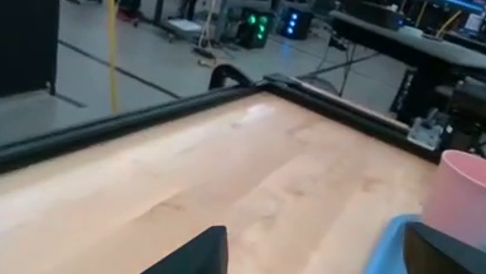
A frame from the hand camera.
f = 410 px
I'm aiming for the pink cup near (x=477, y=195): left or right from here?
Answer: Right.
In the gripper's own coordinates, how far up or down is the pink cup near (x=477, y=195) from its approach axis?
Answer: 9.8 cm down.
